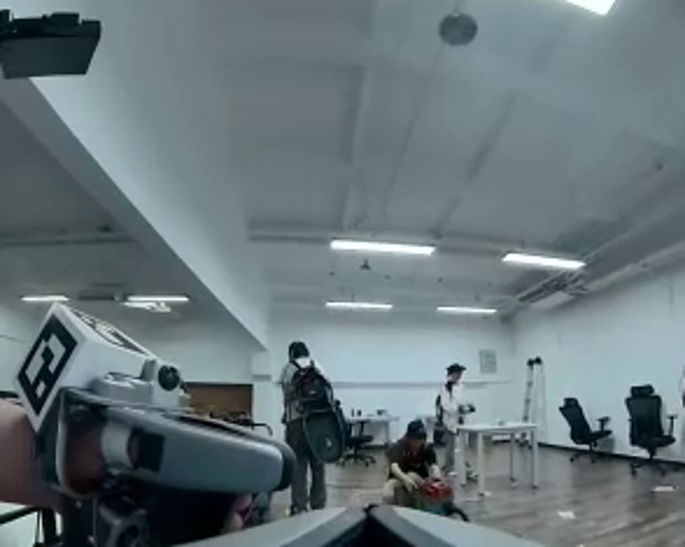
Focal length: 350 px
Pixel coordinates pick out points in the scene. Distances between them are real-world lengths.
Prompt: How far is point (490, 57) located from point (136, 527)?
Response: 3.53 m

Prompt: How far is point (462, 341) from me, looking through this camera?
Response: 6.49 m

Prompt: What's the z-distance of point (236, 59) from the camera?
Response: 2.90 m

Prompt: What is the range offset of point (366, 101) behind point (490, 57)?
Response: 0.59 m

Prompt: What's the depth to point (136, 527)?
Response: 0.17 m

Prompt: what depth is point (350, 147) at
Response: 3.89 m

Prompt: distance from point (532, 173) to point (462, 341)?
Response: 3.61 m

